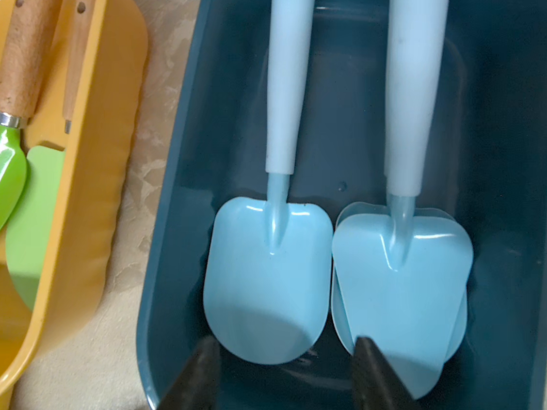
If the end effector travels 7 inches straight along where it's pointed, does it stop short of the blue box located at x=540, y=142?
Answer:
no
State whether the blue box located at x=540, y=142 appears left or right of the gripper. Tell me briefly.
Answer:
The blue box located at x=540, y=142 is positioned to the gripper's right.
